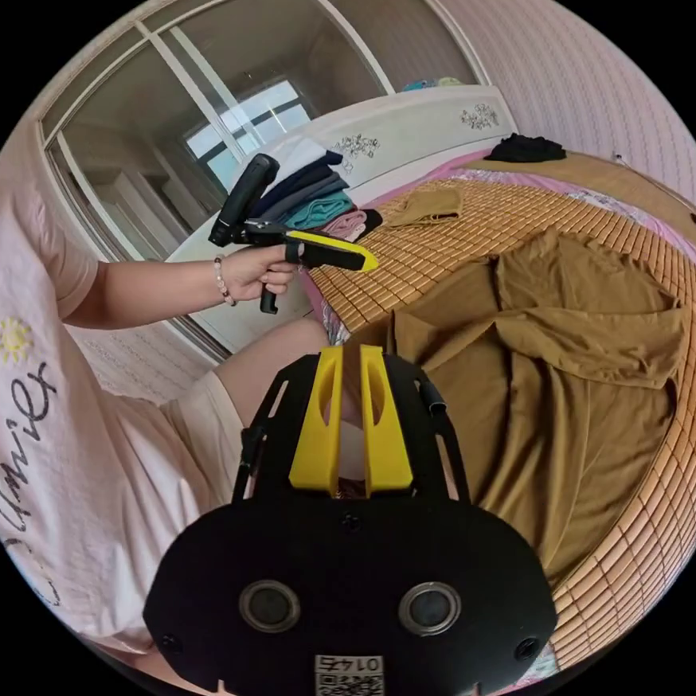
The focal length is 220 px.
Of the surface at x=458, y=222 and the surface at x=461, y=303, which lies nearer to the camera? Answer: The surface at x=461, y=303.
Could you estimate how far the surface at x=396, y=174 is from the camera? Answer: Roughly 0.917 m.
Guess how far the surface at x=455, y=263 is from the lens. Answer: Roughly 0.397 m.
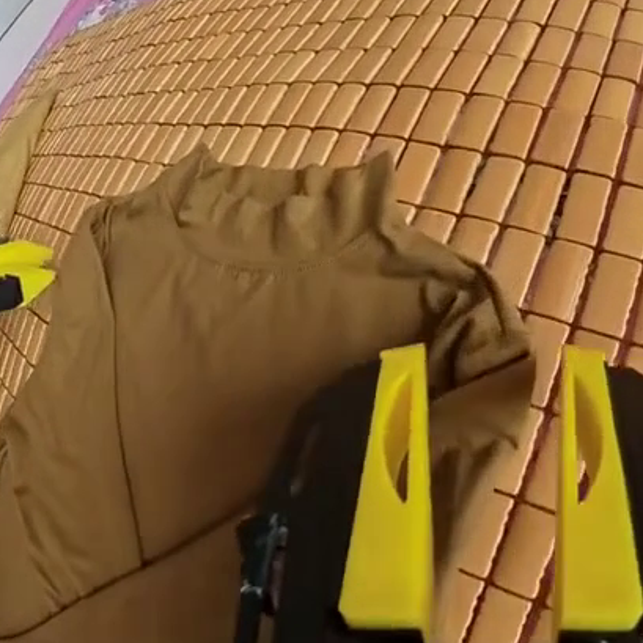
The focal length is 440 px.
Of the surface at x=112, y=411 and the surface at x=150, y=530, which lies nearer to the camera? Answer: The surface at x=150, y=530.
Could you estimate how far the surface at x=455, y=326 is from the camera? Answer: Roughly 0.183 m.
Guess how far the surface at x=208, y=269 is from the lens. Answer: Roughly 0.283 m.
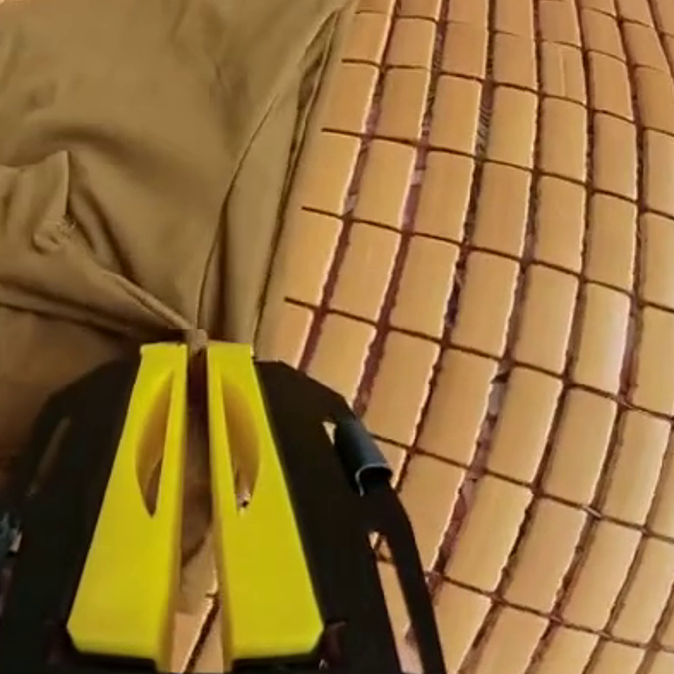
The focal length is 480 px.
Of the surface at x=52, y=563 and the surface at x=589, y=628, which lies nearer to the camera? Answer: The surface at x=52, y=563.
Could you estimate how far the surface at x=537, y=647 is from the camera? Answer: Roughly 0.145 m.
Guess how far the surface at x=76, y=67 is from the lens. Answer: Roughly 0.213 m.
